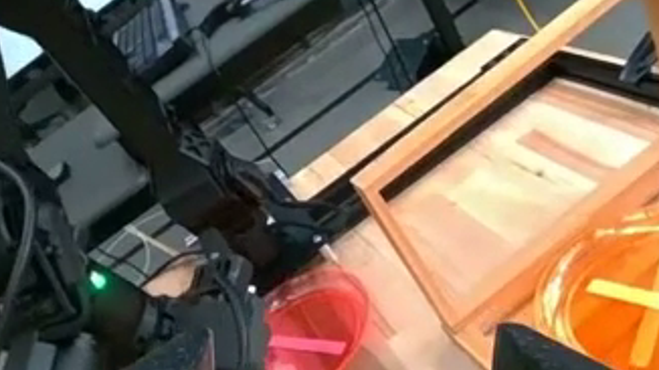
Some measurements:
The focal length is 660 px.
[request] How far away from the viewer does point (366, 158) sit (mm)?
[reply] 771
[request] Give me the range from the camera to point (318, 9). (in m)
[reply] 0.975
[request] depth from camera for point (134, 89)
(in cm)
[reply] 55.8
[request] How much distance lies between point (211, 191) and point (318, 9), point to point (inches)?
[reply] 17.9
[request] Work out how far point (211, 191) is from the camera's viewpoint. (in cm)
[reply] 61.2
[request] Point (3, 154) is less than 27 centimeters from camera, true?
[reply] no
